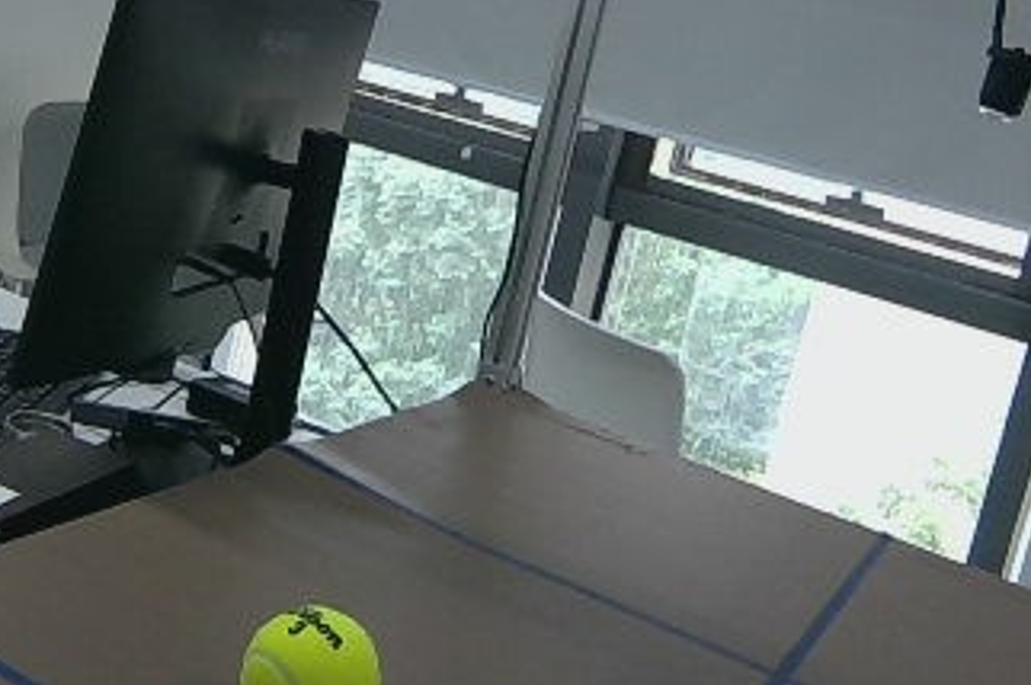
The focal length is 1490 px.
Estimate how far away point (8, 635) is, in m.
0.766
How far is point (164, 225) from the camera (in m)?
1.166
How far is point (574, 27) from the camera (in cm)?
141.1
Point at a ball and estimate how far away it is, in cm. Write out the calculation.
Position in the image: (308, 667)
Endpoints: (241, 680), (379, 680)
Size in pixels = 379 - 241 = 138 px
True size: about 6.6 cm
Depth = focal length * true size / size in pixels = 1490 * 6.6 / 138 = 71.3 cm
